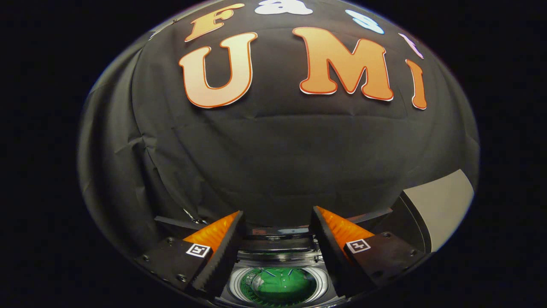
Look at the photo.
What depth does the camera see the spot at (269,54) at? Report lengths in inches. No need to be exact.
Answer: 12 in.
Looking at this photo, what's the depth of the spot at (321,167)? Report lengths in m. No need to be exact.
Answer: Close to 0.51 m.
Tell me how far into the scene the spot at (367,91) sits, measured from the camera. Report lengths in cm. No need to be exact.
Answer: I'd estimate 35 cm.
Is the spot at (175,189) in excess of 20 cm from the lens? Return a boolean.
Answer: True
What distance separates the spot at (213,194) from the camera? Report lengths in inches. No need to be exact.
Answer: 25 in from the camera.
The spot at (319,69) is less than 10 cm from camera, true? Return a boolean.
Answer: False
